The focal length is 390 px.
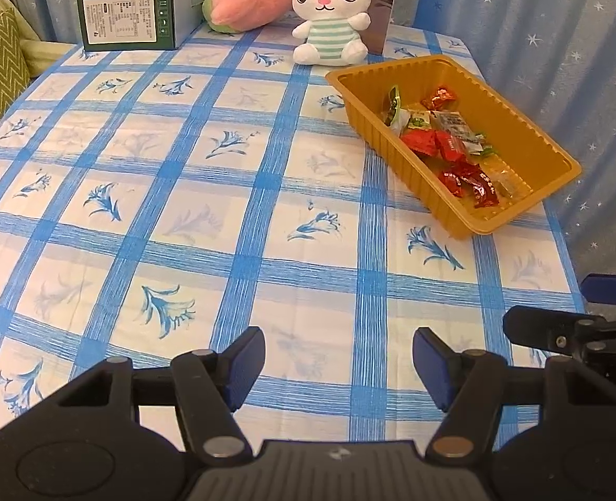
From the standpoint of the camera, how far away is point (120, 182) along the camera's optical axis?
0.409 meters

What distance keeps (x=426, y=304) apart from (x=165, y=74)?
19.84 inches

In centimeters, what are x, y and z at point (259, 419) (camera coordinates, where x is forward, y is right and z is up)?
(27.8, -3.8, -12.8)

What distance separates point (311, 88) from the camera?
1.752 ft

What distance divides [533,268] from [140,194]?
0.438 meters

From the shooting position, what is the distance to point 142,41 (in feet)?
1.891

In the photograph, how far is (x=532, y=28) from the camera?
2.101 feet

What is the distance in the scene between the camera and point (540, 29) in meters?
0.632

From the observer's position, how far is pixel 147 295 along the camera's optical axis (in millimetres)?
332

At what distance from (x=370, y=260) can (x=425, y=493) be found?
1.069ft

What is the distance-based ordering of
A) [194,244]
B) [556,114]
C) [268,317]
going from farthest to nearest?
[556,114] → [194,244] → [268,317]

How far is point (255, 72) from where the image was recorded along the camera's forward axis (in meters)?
0.556

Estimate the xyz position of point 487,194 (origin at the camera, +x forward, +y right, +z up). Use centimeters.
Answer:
(41.8, 20.7, 6.5)

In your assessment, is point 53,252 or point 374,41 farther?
point 374,41

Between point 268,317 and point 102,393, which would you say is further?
point 268,317

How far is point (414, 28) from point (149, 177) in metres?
0.660

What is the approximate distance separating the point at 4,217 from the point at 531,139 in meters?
0.661

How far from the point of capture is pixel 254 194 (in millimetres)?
410

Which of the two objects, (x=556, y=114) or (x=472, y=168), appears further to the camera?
(x=556, y=114)

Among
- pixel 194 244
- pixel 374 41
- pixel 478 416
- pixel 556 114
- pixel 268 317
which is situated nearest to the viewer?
pixel 478 416

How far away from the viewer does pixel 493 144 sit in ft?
1.563

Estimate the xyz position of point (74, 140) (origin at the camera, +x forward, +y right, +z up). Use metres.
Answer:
(0.446, -0.317, 0.144)

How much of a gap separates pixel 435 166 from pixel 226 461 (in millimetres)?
450
